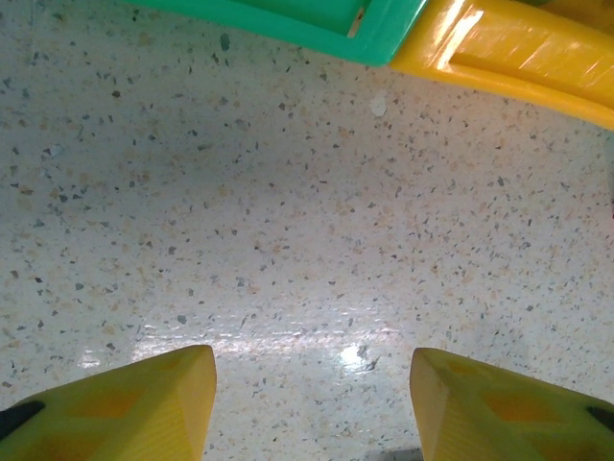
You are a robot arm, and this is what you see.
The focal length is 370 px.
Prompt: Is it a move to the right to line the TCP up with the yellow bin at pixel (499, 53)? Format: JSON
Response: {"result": true}

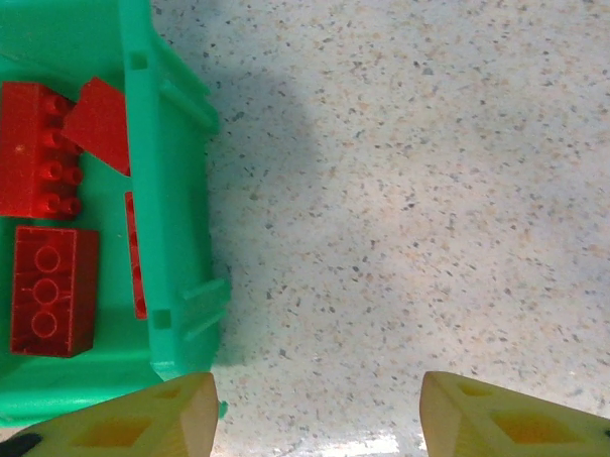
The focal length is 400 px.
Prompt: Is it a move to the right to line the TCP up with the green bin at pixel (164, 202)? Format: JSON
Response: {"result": false}

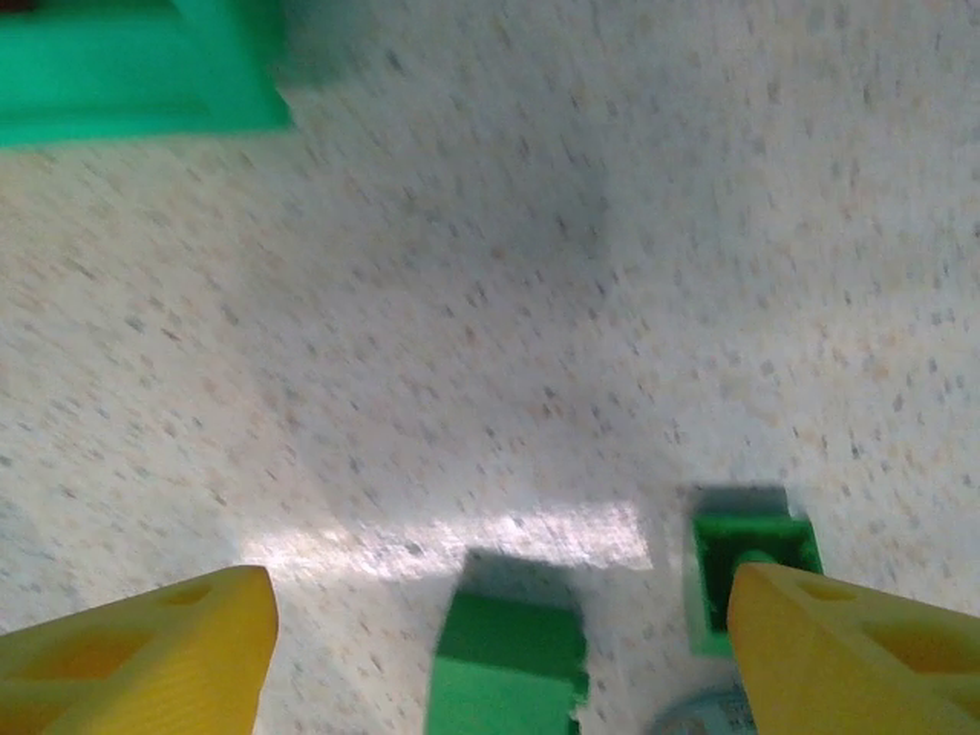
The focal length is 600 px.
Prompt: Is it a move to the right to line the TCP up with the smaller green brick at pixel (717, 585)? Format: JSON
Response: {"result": true}

